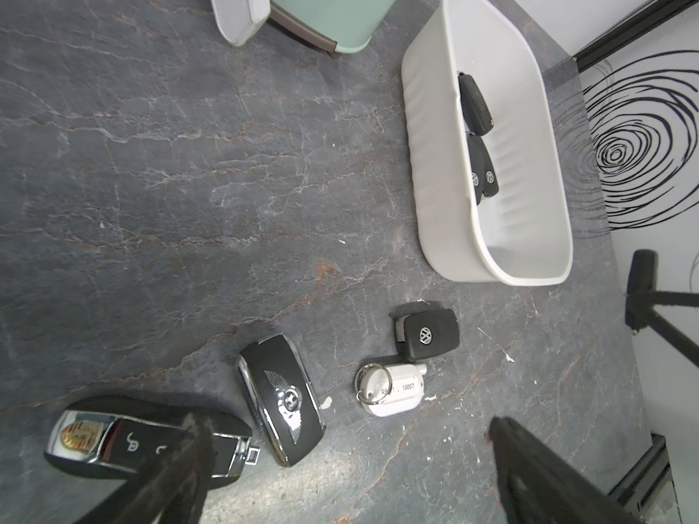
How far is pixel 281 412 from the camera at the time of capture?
0.512ft

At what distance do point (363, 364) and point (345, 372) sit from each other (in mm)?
16

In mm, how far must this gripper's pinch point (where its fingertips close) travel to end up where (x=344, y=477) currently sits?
123

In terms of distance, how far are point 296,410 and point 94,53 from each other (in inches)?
8.09

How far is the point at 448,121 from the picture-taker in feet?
0.72

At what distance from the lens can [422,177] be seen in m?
0.25

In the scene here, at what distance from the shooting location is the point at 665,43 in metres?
0.56

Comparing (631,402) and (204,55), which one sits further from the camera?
(631,402)

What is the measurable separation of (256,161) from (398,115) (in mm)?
151

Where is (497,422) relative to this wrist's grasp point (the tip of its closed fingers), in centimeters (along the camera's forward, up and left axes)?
(-0.2, 0.4, -4.6)

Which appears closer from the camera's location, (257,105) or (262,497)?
(262,497)

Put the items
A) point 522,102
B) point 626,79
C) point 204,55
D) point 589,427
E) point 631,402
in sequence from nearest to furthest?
point 204,55 → point 522,102 → point 589,427 → point 631,402 → point 626,79

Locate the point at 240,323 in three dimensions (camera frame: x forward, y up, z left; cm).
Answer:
(17.0, -3.3, 6.3)

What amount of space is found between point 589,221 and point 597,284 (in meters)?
0.11

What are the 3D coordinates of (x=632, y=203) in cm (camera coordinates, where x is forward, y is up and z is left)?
(58.6, 11.1, -57.1)

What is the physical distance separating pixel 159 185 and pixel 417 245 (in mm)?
195

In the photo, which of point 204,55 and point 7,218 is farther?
point 204,55

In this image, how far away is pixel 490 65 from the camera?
1.077ft

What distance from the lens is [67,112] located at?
0.14 metres

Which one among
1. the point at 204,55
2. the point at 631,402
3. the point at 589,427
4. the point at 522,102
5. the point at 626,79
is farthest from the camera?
the point at 626,79

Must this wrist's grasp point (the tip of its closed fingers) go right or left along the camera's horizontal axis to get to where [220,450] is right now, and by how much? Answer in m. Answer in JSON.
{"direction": "left", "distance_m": 0.061}

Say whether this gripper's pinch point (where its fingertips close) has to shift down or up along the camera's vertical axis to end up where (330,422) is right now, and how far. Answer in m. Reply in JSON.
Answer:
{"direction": "down", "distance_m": 0.046}

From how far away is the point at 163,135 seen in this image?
0.16 m

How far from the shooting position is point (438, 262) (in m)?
0.25

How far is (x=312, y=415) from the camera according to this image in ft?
0.55

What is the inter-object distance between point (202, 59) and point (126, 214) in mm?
104

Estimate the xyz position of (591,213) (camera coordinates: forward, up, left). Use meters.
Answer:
(0.519, 0.081, -0.431)
